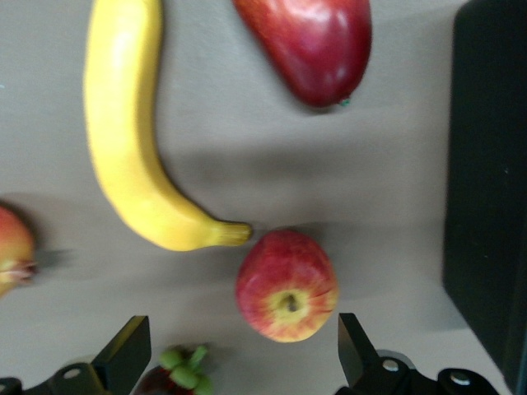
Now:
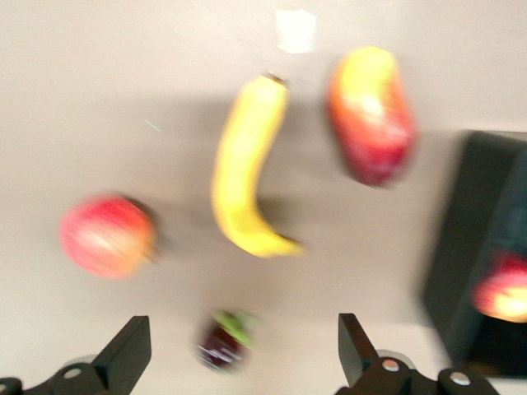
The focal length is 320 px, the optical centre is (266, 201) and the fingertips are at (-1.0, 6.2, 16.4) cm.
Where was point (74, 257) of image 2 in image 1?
out of view
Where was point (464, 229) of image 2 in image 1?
[484, 149]
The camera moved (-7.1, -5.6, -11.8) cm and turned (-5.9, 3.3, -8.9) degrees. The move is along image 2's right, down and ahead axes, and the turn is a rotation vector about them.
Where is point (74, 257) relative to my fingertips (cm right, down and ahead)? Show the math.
In image 1: out of view, so can't triangulate
Depth ≈ 29.6 cm
Right of the camera = (x − centre x) × depth ÷ focal length = (74 − 266) × 29.6 ÷ 320 = -17.8 cm
Down from the camera = (y − centre y) × depth ÷ focal length = (257 − 201) × 29.6 ÷ 320 = 5.2 cm
Offset = (right, down, depth) − fingertips = (-17.8, 5.2, 29.6) − (-1.0, 6.2, 16.4) = (-16.8, -1.0, 13.2) cm
If I closed now, would that point be between the fingertips? no
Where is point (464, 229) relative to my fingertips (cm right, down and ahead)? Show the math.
In image 1: (484, 149)
Lens distortion: small
Corrected for the turn = (484, 149) rotated by (5.9, -3.3, 8.9) degrees = (469, 150)
Shift in y = 150 − 229 = -79 px
Pixels from centre = 150 − 201 = -51 px
Depth = (focal length × move down − pixels from centre × move ahead) ÷ shift = (320 × (-5.6) − (-51) × (-11.8)) ÷ (-79) = (-1792 − 601.8) ÷ (-79) = -2393.8 ÷ (-79) = 30.3 cm
Right of the camera ≈ 19.0 cm
Down from the camera ≈ 2.7 cm
Offset = (right, down, depth) − fingertips = (19.0, 2.7, 30.3) − (-1.0, 6.2, 16.4) = (20.0, -3.5, 13.9) cm
If I closed now, would that point be between the fingertips? no
